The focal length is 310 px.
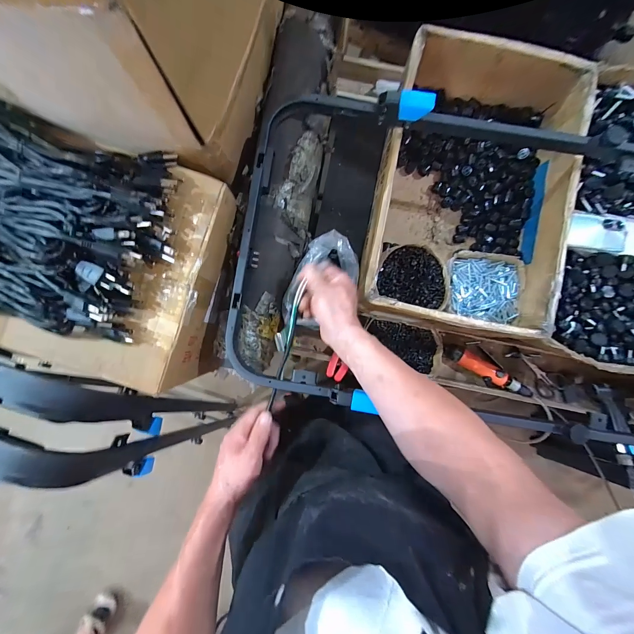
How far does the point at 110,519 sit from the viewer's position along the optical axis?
1.469 metres

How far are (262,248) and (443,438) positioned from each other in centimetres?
40.3

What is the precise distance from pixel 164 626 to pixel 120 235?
478mm

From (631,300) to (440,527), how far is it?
2.434 ft

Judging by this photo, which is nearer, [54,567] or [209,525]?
[209,525]

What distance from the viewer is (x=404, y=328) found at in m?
0.700

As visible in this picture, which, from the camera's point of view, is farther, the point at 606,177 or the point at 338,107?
the point at 606,177

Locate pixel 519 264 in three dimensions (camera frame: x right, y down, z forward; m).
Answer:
(0.433, -0.113, 0.656)

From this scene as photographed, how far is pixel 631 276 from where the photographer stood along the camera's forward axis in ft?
2.203

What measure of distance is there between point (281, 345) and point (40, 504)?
174.0 centimetres

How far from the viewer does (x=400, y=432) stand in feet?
1.279

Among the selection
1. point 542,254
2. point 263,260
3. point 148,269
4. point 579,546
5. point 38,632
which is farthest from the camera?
point 38,632

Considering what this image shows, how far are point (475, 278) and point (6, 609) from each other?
234.7 cm

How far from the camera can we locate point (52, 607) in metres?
1.402

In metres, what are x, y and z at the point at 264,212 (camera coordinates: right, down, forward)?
(-0.092, -0.183, 0.535)

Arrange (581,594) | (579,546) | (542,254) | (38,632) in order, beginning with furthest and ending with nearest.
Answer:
(38,632), (542,254), (579,546), (581,594)

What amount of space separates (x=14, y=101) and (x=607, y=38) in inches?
68.84

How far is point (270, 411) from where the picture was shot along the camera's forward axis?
49.1 cm

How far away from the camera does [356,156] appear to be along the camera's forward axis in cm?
72.6

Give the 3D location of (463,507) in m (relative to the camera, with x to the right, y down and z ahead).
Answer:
(0.154, 0.200, 0.323)

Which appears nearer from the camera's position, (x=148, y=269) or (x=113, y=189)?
(x=113, y=189)

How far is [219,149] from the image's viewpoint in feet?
1.579

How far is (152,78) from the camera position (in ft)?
1.088
